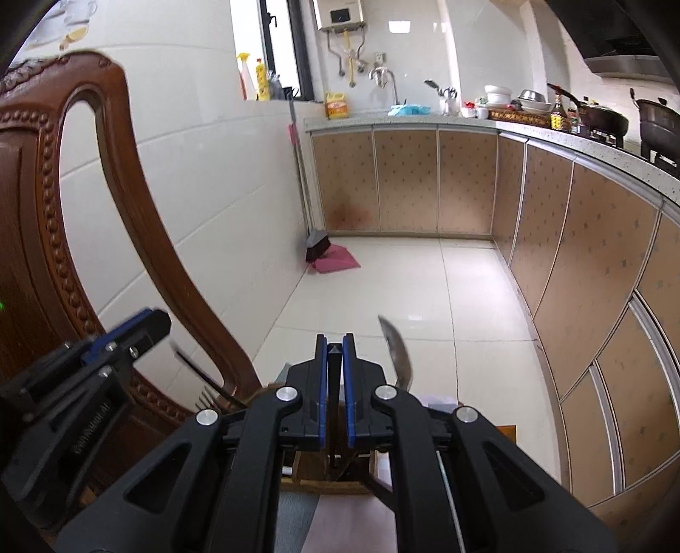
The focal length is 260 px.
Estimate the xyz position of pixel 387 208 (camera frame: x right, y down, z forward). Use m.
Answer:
(0.311, -0.427, 1.597)

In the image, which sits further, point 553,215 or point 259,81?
point 259,81

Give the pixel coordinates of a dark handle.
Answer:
(333,361)

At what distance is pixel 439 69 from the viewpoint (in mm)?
1261

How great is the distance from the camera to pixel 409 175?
4.696ft

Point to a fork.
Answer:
[208,400]

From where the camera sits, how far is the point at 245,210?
2.992ft

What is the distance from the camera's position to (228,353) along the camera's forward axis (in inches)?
11.96

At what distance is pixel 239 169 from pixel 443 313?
3.327 ft

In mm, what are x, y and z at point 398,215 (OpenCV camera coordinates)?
(380, -386, 1604)

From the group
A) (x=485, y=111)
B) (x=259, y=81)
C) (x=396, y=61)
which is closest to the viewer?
(x=259, y=81)

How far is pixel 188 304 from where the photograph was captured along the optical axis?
0.26m

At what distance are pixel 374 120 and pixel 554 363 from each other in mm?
1455

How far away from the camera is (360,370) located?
95 mm

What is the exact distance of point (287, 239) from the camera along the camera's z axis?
1.24 metres

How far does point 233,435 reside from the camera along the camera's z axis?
0.210 ft

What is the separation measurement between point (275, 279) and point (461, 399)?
0.91 meters

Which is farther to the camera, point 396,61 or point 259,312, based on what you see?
point 396,61

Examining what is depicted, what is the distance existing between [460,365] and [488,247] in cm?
93.5
